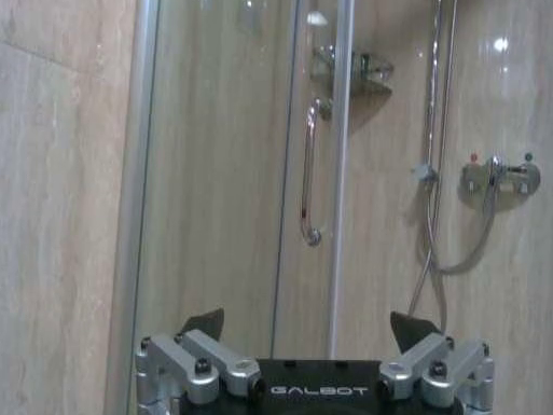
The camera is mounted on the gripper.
Q1. When you look at this picture and think about how far things are from the camera, which would you say is nearer, the point at (427, 223) or the point at (536, 277)?
A1. point at (536, 277)

Q2. What's the depth of the point at (161, 71) in this frame? In millimetres, please. A rough figure will do. Leave out the unit.
A2. 759

Q3. If you measured straight from the point at (246, 262) to the point at (427, 223) with a ruler, what would you get? In millimetres, please. A rough figure will do. Leave out the unit.
A3. 624

Q4. Need to know the nearer one: the point at (363, 95) or the point at (516, 272).
A4. point at (516, 272)

Q5. please estimate depth for the point at (246, 262)
In millimetres, please. A rough figure will do. Leave out the unit.
A5. 1037

Q6. How far off is the point at (218, 135) from whoever took this picture? In millimetres, please. A rough figure will do. Leave out the unit.
A6. 928

Q7. From the point at (161, 71), how far is the point at (363, 95)? In millimetres, please. A rough figure will do. Leave out the unit.
A7. 847

